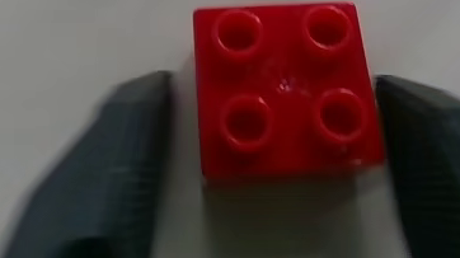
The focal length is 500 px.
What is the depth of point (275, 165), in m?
0.09
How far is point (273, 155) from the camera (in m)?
0.09
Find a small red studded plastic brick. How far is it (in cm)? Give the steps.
Location: (286, 88)
Endpoints: (198, 96), (371, 85)
Size in pixels = √((371 − 198)² + (96 − 85)²) = 173 px
Physical size ≈ 3.2 cm
Distance from the camera = focal length × physical size / size in pixels = 500 × 3.2 / 173 = 9.2 cm
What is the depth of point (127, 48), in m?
0.11
